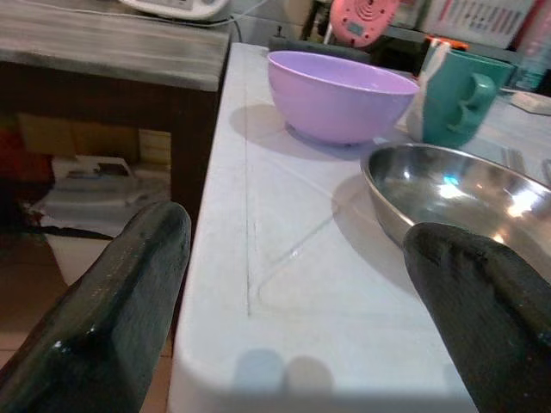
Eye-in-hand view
i need the depth for the point at (27, 120) Answer: 921 mm
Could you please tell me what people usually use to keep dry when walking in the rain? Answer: An umbrella or a raincoat
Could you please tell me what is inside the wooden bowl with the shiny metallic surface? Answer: The bowl with the shiny surface is actually metal rather than wooden, and it looks empty.
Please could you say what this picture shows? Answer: It shows a gripper's view of a white table holding a purple bowl, a metal bowl and a green mug.
For this image, determine the depth of the point at (333, 63). Answer: 383 mm
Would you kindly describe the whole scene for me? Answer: A white tabletop fills the middle of the view, with kitchenware standing towards the back and right. Two dark gripper fingers reach in from the lower corners. On the left there is a separate piece of furniture with a greyish top and some papers stored beneath it.
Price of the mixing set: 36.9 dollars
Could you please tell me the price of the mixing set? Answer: 36.9 dollars
i need the depth for the bowl at (337, 94) Answer: 270 mm
